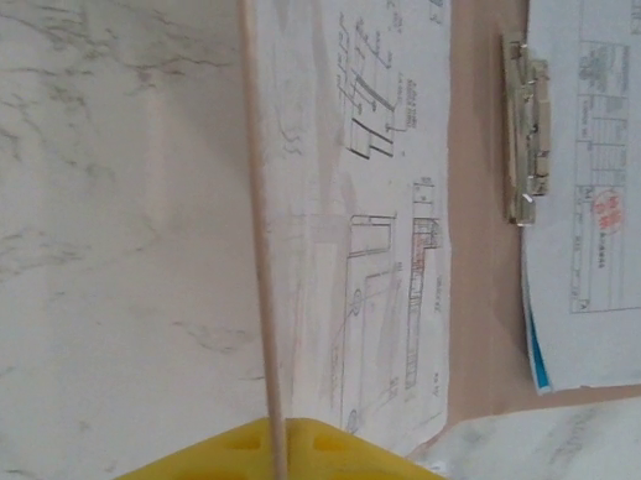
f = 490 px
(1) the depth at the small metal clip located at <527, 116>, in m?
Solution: 0.250 m
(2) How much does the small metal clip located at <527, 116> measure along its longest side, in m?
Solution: 0.093 m
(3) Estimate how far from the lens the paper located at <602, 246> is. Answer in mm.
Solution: 273 mm
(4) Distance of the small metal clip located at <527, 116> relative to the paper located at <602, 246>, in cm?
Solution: 8.8 cm
